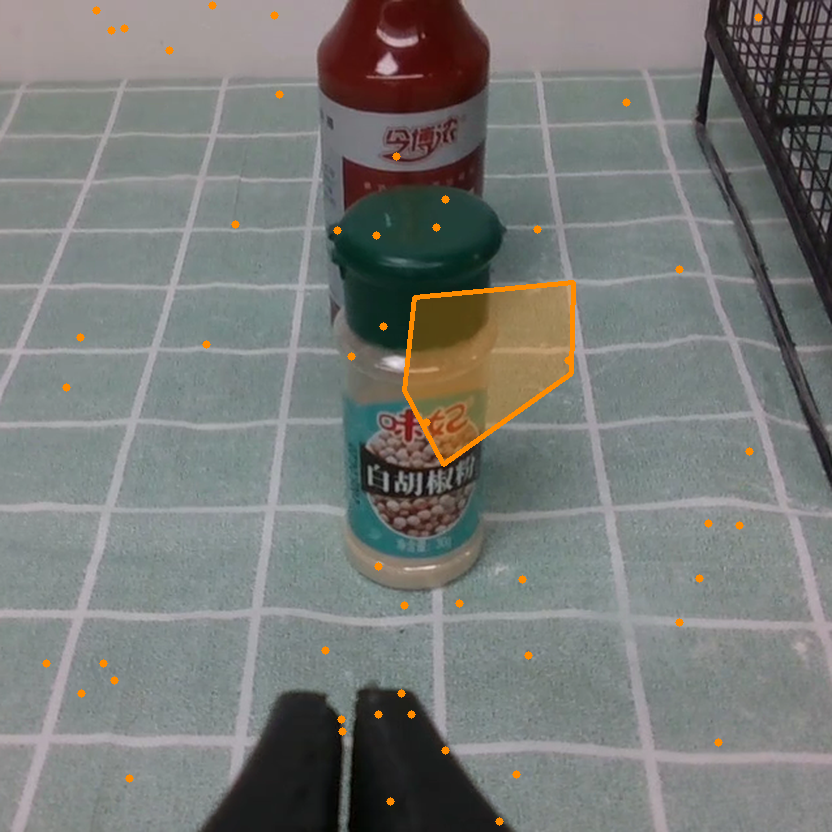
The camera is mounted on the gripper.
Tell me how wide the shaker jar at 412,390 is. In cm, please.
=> about 3.3 cm
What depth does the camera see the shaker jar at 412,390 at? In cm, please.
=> about 27.0 cm
